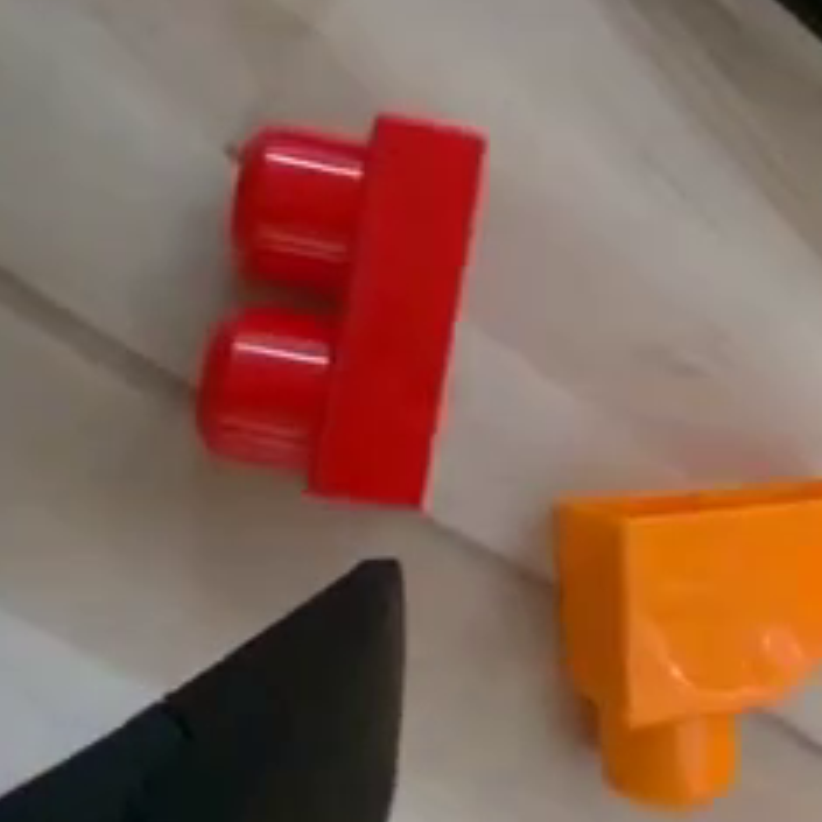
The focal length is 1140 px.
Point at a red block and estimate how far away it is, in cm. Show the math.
Position in the image: (351, 309)
Edges: (304, 476), (365, 143)
Apparent span = √((365 − 304)² + (476 − 143)²) = 339 px
Physical span ≈ 5.6 cm
Distance from the camera = focal length × physical span / apparent span = 1140 × 5.6 / 339 = 18.8 cm
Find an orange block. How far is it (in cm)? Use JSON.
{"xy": [722, 613], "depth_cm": 20.8}
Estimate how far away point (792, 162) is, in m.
0.25
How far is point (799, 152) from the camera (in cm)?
24.7
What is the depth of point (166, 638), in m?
0.20
